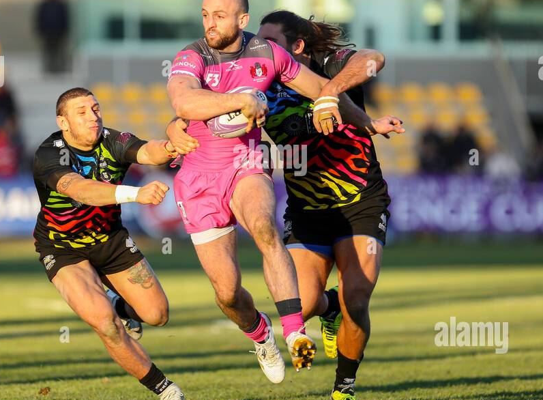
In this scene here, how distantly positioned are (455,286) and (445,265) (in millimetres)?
3899

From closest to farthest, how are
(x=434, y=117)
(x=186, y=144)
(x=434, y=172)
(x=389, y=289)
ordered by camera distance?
(x=186, y=144) → (x=389, y=289) → (x=434, y=172) → (x=434, y=117)

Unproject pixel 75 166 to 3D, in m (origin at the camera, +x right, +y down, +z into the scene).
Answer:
(-1.22, -0.21, 7.52)

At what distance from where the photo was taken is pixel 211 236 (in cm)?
740

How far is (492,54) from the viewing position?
33.1 meters

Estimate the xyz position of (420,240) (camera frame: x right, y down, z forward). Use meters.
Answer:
(3.30, 0.90, 26.78)

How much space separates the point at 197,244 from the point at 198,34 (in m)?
26.2

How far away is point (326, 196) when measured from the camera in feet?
25.6

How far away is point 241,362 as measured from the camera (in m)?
10.3

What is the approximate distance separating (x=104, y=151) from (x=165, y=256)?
55.9 ft

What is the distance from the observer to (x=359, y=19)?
110ft

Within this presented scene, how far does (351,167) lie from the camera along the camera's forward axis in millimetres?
7855

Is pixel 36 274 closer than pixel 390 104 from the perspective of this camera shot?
Yes

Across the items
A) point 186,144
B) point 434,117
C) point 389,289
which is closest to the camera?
point 186,144

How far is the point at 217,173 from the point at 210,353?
3.94 metres

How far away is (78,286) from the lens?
7.43 metres

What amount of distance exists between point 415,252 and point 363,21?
10562mm

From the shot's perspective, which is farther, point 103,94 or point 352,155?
point 103,94

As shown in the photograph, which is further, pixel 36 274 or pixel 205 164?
pixel 36 274

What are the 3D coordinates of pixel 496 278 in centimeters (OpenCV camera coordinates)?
(352, 123, 1887)

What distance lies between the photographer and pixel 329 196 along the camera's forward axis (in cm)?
780

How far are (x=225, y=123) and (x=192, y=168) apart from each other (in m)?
0.39

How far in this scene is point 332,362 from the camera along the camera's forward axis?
35.1ft
